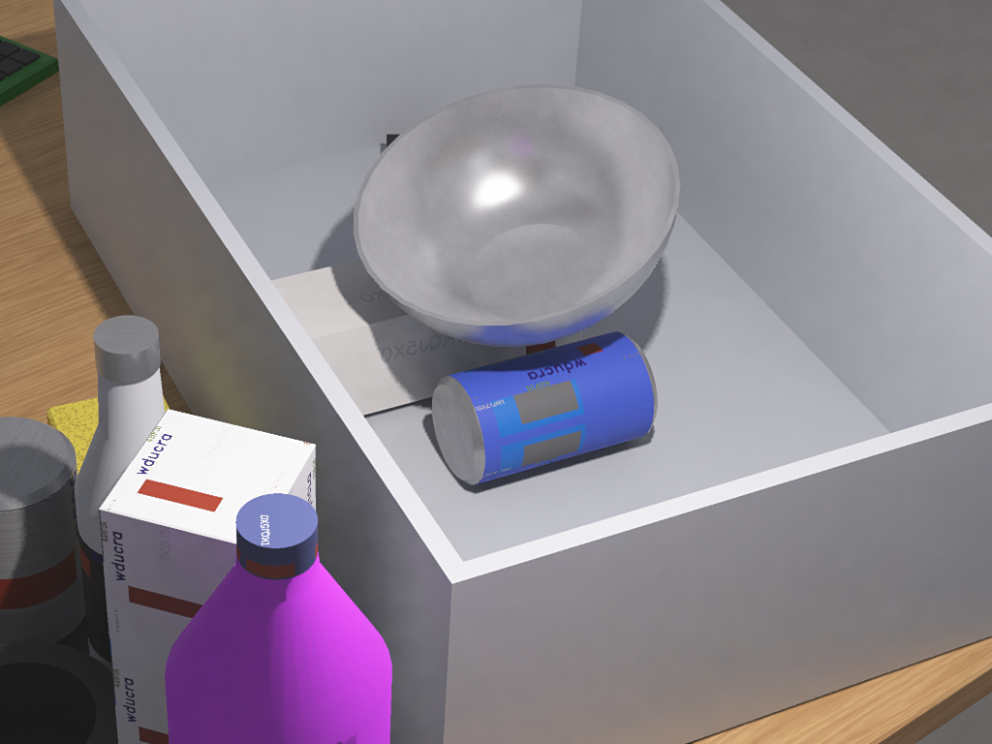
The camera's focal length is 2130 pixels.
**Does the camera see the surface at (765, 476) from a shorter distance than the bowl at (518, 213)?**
Yep

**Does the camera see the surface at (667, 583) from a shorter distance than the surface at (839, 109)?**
Yep

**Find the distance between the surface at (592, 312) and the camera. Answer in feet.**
3.9

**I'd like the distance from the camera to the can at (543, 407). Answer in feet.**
4.1

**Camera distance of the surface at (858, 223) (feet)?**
4.3

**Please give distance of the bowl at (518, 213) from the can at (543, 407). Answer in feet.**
0.5

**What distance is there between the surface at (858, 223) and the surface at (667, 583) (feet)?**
1.2

